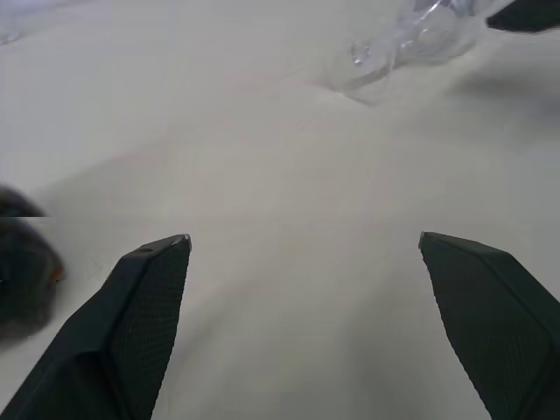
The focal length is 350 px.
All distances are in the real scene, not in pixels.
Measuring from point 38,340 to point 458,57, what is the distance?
1.230ft

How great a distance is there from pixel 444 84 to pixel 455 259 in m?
0.253

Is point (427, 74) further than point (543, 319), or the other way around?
point (427, 74)

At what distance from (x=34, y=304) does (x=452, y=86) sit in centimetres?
31.9

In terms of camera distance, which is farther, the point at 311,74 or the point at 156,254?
the point at 311,74

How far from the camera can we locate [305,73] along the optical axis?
1.004 ft

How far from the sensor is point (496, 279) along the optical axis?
0.068 metres

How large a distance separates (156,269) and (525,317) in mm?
73

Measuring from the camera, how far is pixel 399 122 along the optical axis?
0.251m

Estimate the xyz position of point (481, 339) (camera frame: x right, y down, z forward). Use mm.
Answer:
(43, 27, 72)

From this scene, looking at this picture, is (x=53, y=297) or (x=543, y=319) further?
(x=53, y=297)

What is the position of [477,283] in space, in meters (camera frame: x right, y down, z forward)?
(0.043, 0.015, 0.074)

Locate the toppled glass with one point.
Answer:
(394, 39)

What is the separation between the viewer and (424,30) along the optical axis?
11.09 inches

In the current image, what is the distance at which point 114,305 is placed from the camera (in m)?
0.062

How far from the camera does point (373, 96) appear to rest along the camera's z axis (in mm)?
276

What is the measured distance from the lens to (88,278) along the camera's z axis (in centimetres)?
16.7

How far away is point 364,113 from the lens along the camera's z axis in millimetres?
261
